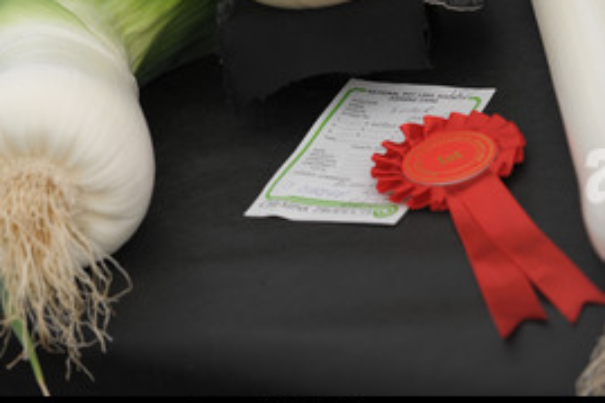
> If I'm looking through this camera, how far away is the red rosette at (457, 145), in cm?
146.0 cm
